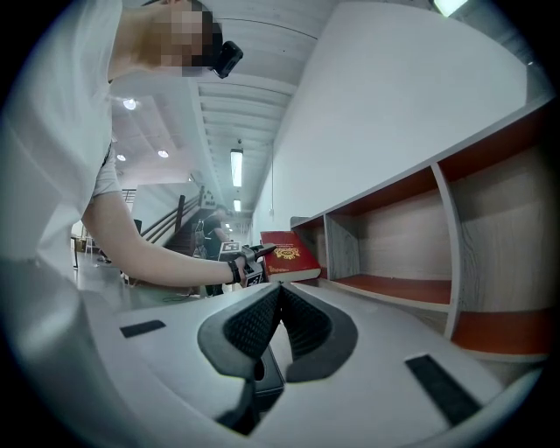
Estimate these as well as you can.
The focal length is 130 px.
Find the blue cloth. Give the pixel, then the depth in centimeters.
Not visible.
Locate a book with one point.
(286, 255)
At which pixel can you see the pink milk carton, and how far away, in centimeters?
No pink milk carton in this image.
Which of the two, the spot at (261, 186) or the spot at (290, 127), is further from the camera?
spot at (261, 186)
